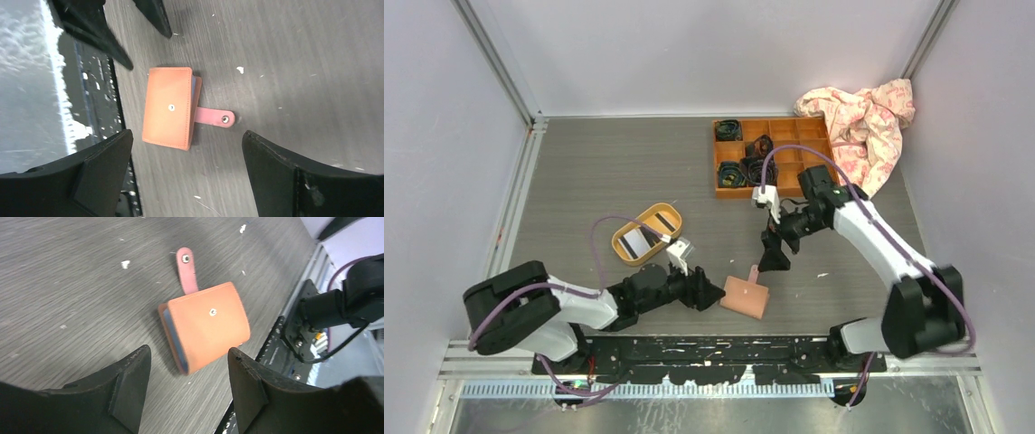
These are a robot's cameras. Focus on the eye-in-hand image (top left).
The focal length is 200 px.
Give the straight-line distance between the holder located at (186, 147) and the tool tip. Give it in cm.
~10.3 cm.
